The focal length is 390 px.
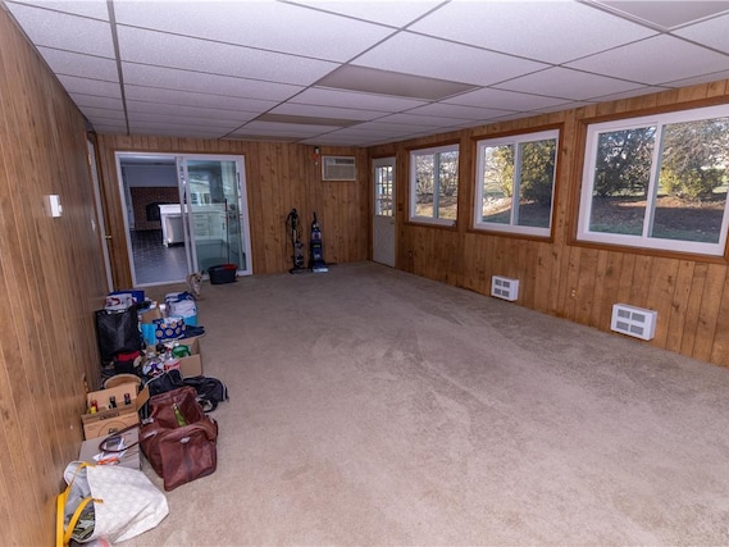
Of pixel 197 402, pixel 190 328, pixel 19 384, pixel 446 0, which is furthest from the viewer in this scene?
pixel 190 328

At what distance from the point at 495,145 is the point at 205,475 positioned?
493cm

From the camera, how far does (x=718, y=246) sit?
3.27 meters

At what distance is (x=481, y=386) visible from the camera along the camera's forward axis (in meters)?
3.03

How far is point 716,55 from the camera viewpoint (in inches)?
98.1

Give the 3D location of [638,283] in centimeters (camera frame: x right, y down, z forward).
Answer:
(264, 10, 376)

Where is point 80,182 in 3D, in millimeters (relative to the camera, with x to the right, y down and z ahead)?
(-2565, -821, 3523)

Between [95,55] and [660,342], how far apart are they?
4967mm

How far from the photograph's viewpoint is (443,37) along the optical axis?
7.02 ft

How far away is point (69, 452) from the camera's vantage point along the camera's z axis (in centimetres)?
200

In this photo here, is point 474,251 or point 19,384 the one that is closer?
point 19,384

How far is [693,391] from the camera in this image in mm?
2906

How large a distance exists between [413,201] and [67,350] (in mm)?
5556

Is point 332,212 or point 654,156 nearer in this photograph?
point 654,156

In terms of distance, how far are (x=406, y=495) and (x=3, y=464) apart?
1.63 m

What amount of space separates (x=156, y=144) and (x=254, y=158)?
1.46 m

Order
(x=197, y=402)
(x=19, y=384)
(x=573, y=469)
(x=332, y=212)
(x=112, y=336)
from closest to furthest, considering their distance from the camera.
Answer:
1. (x=19, y=384)
2. (x=573, y=469)
3. (x=197, y=402)
4. (x=112, y=336)
5. (x=332, y=212)

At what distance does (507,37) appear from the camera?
7.00 ft

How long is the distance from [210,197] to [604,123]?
5865 millimetres

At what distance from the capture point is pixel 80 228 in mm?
3192

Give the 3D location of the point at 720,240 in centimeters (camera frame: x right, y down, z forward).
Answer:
(297, -28, 326)

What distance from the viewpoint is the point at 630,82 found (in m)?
3.09

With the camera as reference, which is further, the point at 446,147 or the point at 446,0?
the point at 446,147
